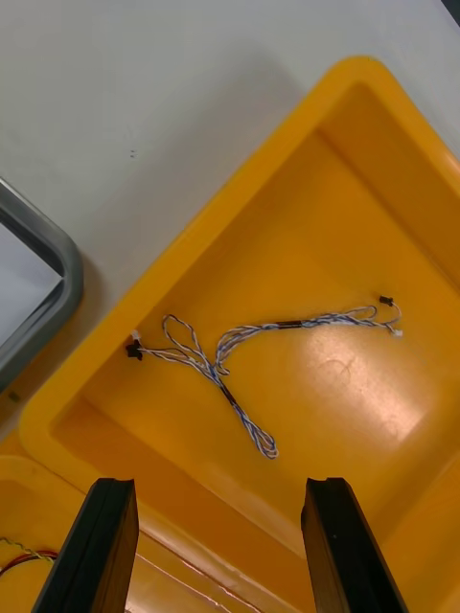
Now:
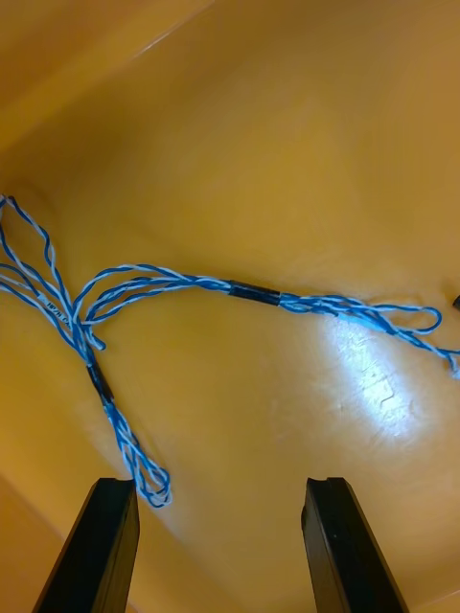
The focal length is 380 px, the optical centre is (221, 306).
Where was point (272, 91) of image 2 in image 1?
[271, 237]
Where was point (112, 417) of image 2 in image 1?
[238, 410]
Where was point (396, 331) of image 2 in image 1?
[359, 322]
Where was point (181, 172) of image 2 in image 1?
[242, 281]
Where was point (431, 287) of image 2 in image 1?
[367, 296]
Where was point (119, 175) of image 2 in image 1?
[216, 291]
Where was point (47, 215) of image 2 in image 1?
[187, 318]
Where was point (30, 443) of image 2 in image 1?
[197, 443]
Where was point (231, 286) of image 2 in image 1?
[278, 325]
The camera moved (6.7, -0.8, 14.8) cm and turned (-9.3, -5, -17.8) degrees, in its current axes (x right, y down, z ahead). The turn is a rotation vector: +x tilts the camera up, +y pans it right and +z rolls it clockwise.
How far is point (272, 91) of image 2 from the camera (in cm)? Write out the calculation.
In image 1: (271, 237)
Lens distortion: small
Without the rotation = (271, 237) rotated by (9.3, 5, 17.8) degrees = (337, 195)
Parallax in y = 195 − 91 = 104 px
Pixels from centre = 195 − 306 = -111 px
Depth = (focal length × move down − pixels from centre × move ahead) / parallax = (380 × (-0.8) − (-111) × 14.8) / 104 = (-304 − (-1642.8)) / 104 = 1338.8 / 104 = 12.9 cm
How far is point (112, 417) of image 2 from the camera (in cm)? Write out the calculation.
In image 1: (238, 410)
Lens distortion: small
Without the rotation = (238, 410) rotated by (9.3, 5, 17.8) degrees = (247, 352)
Parallax in x = 247 − 112 = 135 px
Pixels from centre = 247 − 221 = 26 px
Depth = (focal length × move right − pixels from centre × move ahead) / parallax = (380 × 6.7 − 26 × 14.8) / 135 = (2546 − 384.8) / 135 = 2161.2 / 135 = 16.0 cm
